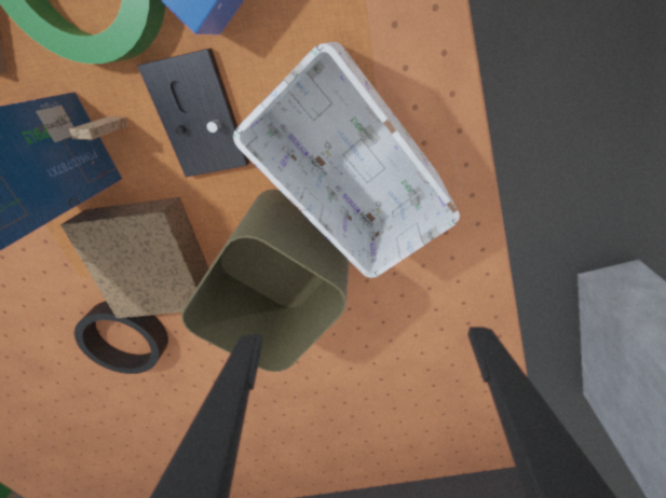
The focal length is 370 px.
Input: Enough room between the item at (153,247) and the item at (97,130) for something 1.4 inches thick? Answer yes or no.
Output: yes
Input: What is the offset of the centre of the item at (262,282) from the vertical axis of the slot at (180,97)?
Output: 6.4 inches
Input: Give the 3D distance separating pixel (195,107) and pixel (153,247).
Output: 5.1 inches
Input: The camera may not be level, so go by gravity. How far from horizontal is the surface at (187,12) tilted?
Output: 0 deg
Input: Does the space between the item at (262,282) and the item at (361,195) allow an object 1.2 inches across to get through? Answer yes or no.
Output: no
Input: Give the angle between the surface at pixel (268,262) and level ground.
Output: 0 deg
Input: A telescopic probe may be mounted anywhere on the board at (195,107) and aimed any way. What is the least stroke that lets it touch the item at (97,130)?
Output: 1.3 inches
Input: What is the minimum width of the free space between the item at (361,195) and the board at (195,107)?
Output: 1.0 inches
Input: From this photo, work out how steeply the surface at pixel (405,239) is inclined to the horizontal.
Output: 90 deg
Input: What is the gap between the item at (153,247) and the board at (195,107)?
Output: 1.0 inches
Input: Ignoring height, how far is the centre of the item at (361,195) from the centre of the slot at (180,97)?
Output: 5.6 inches
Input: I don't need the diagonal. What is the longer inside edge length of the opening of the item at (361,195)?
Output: 5.3 inches
